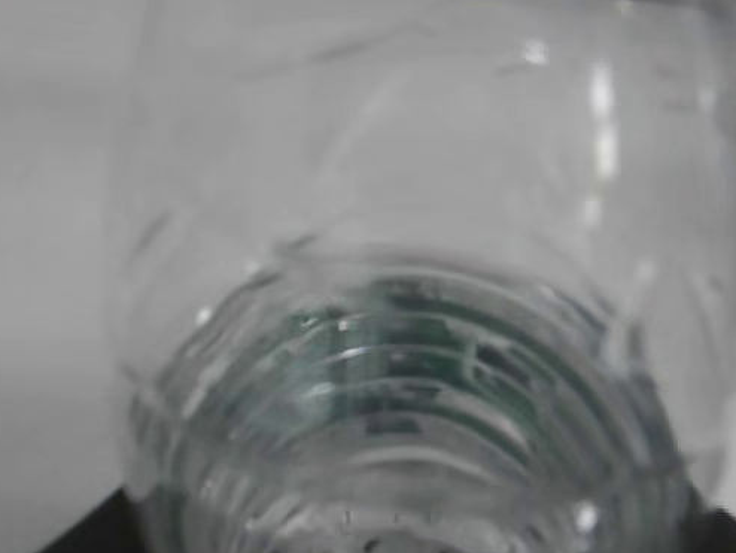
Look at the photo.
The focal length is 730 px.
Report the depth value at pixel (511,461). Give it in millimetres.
Roughly 168 mm
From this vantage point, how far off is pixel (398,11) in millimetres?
Roughly 436 mm
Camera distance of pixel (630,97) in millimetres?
Roughly 379 mm
